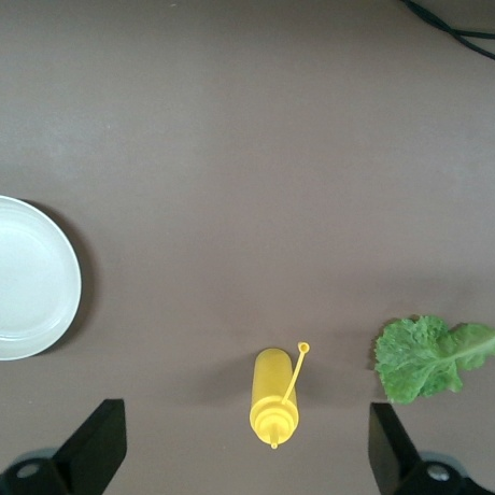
Query: Going left to right through the image, is the lettuce leaf at pixel (420, 354) the first of the lettuce leaf at pixel (420, 354) and the yellow squeeze bottle at pixel (273, 414) you would count?
Result: No.
Query: Leave the rightmost of the two items and take the other. Which one gets taken, the lettuce leaf at pixel (420, 354) or the yellow squeeze bottle at pixel (273, 414)?
Result: The yellow squeeze bottle.
